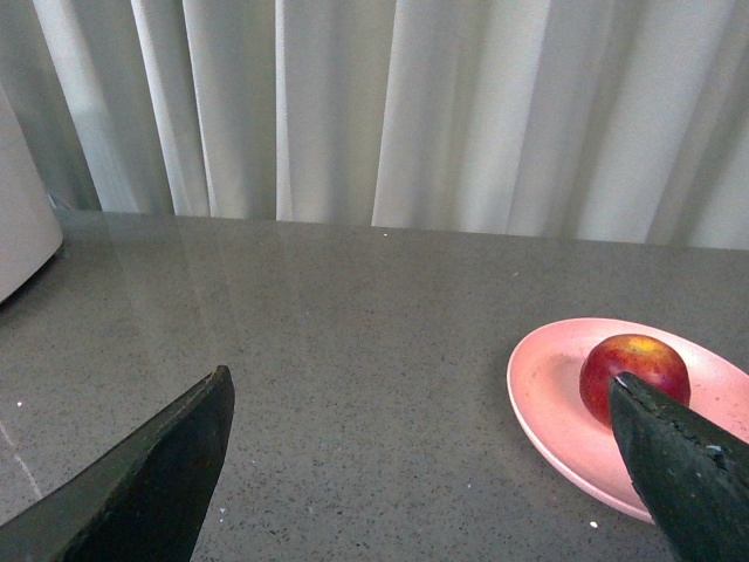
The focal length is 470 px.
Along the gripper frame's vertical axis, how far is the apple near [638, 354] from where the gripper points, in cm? 16.0 cm down
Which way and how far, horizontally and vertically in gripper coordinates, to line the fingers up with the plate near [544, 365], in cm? 15.8 cm to the right / 22.3 cm down
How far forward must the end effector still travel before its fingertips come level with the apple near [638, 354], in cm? 21.5 cm
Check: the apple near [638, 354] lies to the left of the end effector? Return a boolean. False
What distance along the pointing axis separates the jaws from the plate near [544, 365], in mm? 277 mm
